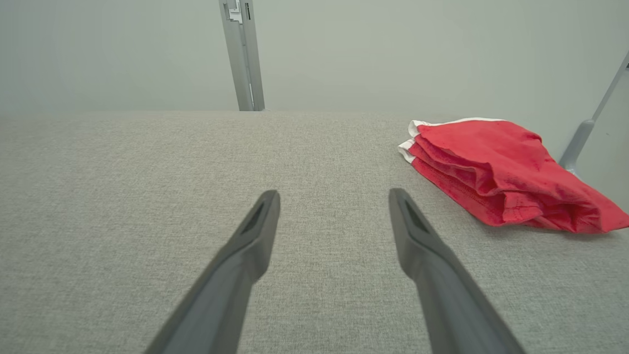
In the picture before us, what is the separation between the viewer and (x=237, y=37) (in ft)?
2.223

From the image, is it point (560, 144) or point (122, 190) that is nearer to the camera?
point (122, 190)

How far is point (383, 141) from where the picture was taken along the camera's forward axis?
1.196ft

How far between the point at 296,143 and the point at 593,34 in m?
0.800

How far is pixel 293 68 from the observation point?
719 millimetres

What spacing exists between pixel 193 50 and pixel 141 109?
0.822 feet

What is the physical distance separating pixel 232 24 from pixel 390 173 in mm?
581

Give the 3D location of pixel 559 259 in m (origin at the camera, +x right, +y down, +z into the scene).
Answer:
(0.201, 0.067, 0.214)

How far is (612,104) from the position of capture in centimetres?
77.2

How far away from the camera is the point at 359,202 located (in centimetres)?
26.3

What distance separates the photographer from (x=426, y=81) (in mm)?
712

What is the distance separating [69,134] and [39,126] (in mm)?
92

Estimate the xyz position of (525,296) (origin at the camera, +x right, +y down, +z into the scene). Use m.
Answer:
(0.152, 0.086, 0.189)

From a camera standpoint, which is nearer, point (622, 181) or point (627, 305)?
point (627, 305)

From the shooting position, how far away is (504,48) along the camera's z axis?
65.0 centimetres

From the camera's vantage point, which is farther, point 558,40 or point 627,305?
point 558,40

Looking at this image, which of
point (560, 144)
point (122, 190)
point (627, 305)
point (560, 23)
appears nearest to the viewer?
point (627, 305)

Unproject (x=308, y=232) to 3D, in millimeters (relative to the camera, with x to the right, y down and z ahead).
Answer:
(-5, 47, 233)

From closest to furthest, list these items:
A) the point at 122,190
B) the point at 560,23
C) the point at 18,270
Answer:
the point at 18,270
the point at 122,190
the point at 560,23

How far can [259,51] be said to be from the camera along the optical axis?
0.702 m

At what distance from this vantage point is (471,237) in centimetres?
23.0

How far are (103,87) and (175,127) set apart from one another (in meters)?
0.559

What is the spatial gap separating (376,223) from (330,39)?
0.573 metres
